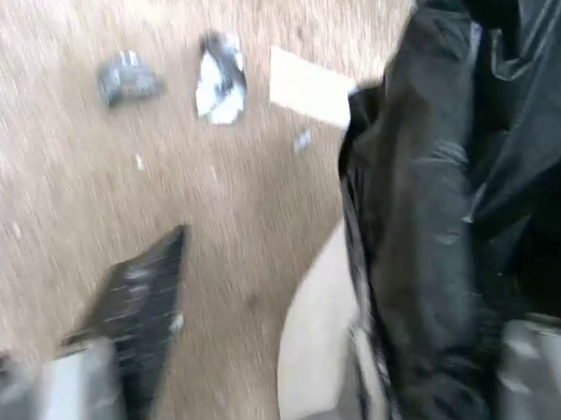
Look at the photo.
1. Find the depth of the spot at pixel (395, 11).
About 547 mm
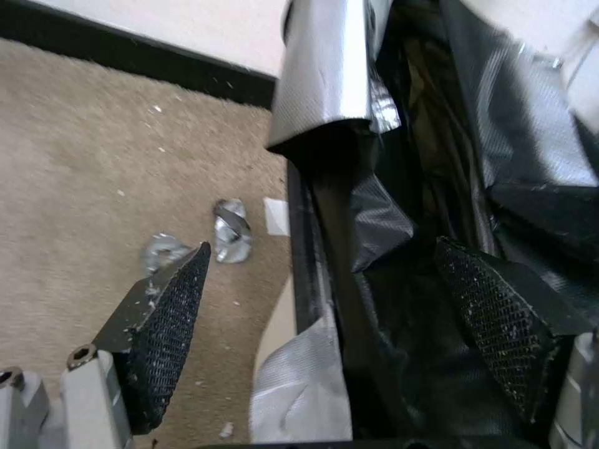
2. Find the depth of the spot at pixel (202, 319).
About 373 mm
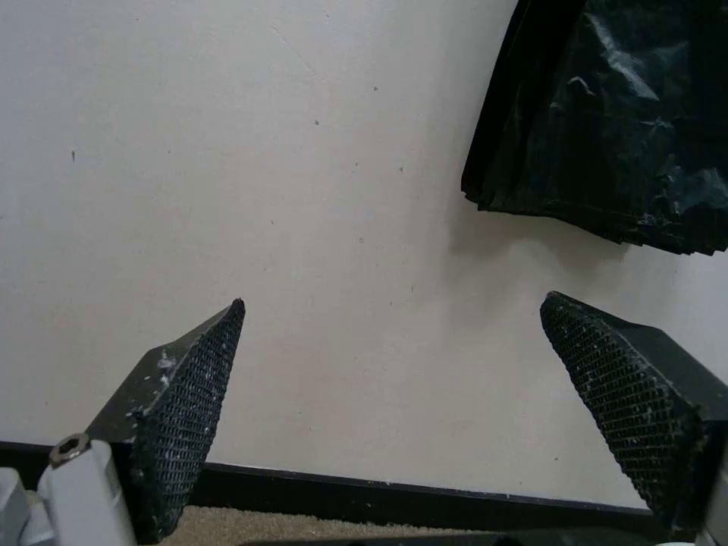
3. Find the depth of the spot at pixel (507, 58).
About 379 mm
